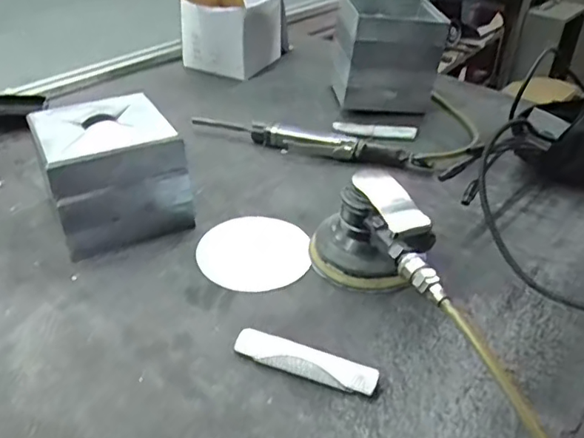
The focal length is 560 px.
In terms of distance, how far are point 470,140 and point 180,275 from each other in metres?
0.466

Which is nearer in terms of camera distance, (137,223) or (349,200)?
(349,200)

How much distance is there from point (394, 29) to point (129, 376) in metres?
0.575

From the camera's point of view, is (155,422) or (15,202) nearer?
(155,422)

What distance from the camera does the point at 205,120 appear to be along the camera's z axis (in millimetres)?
799

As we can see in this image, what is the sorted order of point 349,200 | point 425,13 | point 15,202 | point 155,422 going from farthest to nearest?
point 425,13 → point 15,202 → point 349,200 → point 155,422

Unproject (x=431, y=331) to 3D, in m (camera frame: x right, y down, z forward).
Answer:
(0.122, 0.098, 0.486)

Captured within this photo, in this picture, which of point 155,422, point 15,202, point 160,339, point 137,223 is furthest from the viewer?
point 15,202

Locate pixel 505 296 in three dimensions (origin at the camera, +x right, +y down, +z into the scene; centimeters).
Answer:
(19.8, 7.2, 52.0)

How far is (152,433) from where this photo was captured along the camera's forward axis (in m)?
0.400

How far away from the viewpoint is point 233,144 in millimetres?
760

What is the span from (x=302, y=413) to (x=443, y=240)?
0.850 ft

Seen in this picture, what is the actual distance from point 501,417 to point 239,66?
70.4 centimetres

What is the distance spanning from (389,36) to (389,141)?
0.146m

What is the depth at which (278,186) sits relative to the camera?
0.689 m

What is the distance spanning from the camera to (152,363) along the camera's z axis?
0.450 meters

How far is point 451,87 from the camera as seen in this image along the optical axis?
0.933 meters

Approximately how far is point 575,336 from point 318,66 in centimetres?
64.4

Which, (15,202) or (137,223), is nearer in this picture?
(137,223)

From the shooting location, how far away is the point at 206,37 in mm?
935

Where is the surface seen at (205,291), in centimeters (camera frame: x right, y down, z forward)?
(-8.2, 6.8, 52.6)

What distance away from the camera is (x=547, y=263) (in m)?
0.568

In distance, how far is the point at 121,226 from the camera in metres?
0.565
